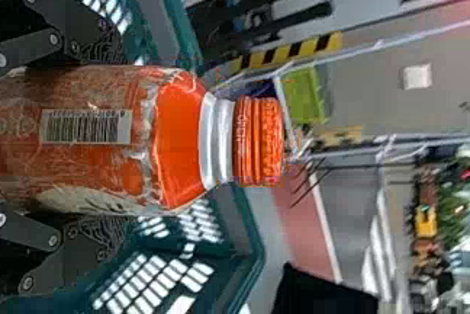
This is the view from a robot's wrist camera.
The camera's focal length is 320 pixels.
What's the depth of the orange bottle in this frame? Report lengths in cm. Answer in JSON.
Answer: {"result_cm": 12}
How wide is the ridged red cap where the fingers would close on it? Report lengths in cm. Answer in JSON.
Answer: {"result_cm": 2}
What would a ruler say the ridged red cap is, lengthwise? Report lengths in cm. Answer in JSON.
Answer: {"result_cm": 4}
Tell me how far into the scene the ridged red cap sits, measured from the camera. Report lengths in cm. Answer in JSON.
Answer: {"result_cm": 13}
